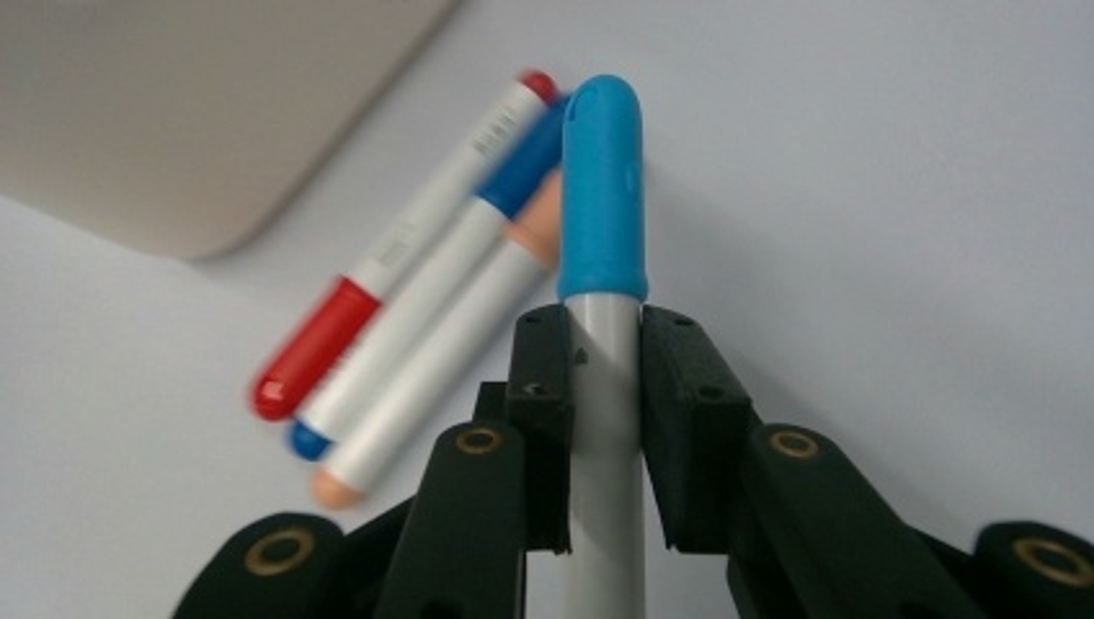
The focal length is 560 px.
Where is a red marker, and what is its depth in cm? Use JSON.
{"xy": [308, 354], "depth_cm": 15.9}
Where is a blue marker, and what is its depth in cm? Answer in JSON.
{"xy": [385, 344], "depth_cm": 15.7}
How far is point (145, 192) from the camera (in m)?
0.149
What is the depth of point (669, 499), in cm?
7.9
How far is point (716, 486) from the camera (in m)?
0.075
